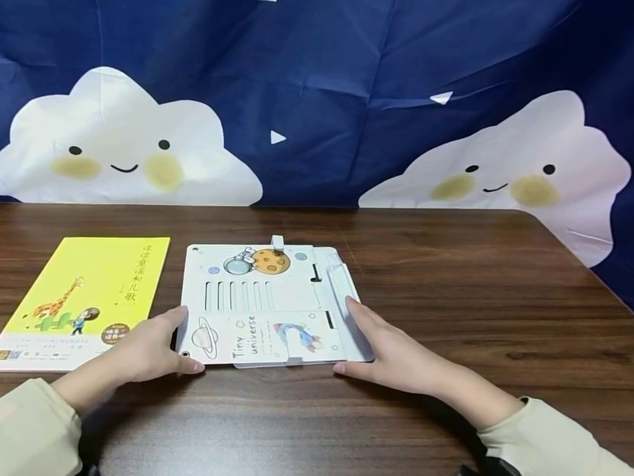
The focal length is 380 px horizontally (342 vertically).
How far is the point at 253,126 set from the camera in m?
0.56

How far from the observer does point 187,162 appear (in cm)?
59.7

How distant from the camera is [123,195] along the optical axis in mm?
633

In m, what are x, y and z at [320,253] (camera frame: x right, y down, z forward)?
(0.004, 0.026, 0.584)

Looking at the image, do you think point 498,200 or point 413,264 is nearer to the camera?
point 413,264

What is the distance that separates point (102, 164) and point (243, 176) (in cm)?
24.7

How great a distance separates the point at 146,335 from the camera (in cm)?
35.0

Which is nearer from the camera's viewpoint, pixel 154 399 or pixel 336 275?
pixel 154 399

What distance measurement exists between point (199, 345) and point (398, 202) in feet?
1.49

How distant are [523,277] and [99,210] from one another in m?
0.70

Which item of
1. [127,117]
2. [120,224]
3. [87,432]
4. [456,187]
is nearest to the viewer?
[87,432]

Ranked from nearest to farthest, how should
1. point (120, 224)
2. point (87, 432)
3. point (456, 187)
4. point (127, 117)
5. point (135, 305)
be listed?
point (87, 432) < point (135, 305) < point (127, 117) < point (120, 224) < point (456, 187)

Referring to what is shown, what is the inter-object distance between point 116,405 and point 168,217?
0.35 m

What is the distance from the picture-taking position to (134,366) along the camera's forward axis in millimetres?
316

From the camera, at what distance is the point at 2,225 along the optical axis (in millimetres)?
568

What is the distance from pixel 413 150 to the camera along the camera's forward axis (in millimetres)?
576

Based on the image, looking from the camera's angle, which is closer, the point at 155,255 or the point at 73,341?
the point at 73,341

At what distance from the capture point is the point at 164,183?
2.023 feet

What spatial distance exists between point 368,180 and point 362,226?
9.1cm

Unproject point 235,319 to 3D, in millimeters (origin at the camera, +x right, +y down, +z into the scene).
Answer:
(-101, 111, 459)

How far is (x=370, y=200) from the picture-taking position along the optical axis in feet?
2.31

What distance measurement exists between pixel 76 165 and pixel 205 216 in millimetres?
237

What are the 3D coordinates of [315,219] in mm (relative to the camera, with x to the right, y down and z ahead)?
(-4, -36, 670)
